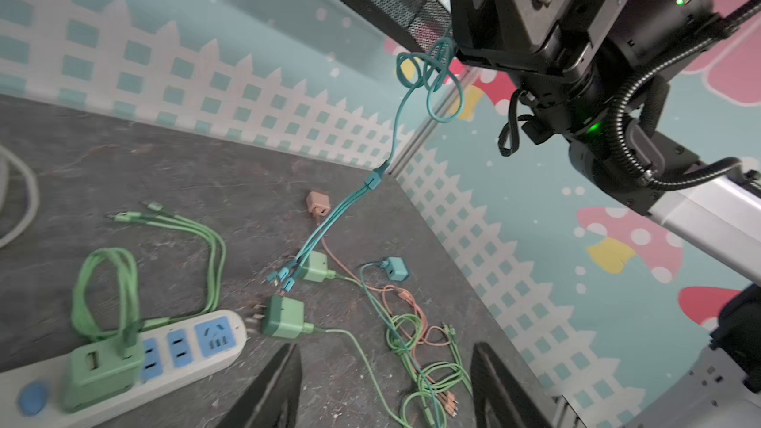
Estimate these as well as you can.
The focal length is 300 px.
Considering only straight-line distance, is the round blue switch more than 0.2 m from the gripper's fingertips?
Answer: Yes
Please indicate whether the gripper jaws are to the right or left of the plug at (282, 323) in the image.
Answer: right
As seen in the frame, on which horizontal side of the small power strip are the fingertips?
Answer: right
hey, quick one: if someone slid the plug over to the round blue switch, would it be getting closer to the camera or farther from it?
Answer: closer
